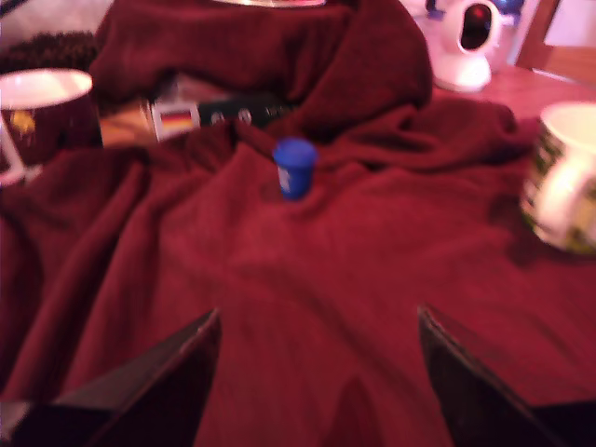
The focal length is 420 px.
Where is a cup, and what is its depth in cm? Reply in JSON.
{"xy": [560, 186], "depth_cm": 25.9}
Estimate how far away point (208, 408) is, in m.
0.19
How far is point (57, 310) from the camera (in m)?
0.22
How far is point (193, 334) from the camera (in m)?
0.11
